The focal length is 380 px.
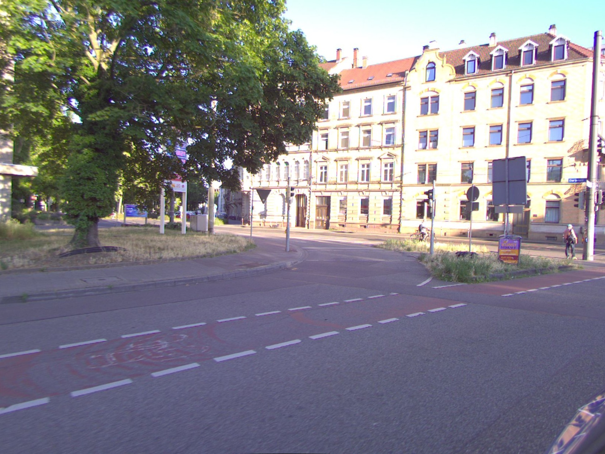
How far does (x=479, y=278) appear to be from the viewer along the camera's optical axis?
10696 millimetres

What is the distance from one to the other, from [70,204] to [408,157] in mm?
34658

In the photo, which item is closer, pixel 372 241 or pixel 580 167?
pixel 372 241

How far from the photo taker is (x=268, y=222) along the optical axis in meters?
48.5

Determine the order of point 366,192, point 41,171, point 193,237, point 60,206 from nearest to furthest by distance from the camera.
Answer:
point 60,206 → point 41,171 → point 193,237 → point 366,192

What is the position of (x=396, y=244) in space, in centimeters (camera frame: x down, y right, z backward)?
(95, 531, -2162)

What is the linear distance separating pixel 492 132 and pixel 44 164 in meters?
36.3

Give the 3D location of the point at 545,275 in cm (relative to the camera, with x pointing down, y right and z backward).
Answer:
(143, 746, -1182)

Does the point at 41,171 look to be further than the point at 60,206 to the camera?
Yes

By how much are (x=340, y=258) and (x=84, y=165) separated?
389 inches

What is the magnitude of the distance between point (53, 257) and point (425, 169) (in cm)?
3582

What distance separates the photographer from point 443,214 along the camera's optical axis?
3819cm

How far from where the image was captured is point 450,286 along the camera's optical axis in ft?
30.7

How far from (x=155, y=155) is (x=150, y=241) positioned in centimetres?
383

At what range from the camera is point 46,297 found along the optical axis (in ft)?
23.4

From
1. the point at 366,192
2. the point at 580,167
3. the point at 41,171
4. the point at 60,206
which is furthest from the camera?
the point at 366,192

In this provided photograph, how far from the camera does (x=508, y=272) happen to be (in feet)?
38.1

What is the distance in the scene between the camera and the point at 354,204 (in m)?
42.9

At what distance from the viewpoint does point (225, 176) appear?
16604mm

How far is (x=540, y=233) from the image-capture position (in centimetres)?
3426

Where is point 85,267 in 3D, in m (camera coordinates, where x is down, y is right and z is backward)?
(1.02, -5.68, -9.62)

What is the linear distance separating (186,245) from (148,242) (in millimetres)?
1554

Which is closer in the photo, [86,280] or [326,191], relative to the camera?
[86,280]
